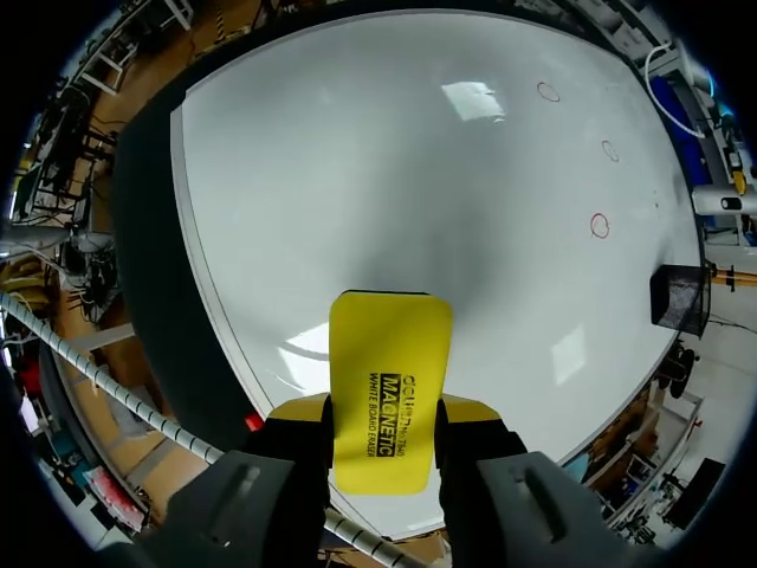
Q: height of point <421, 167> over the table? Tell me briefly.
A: It's 0.0 cm up.
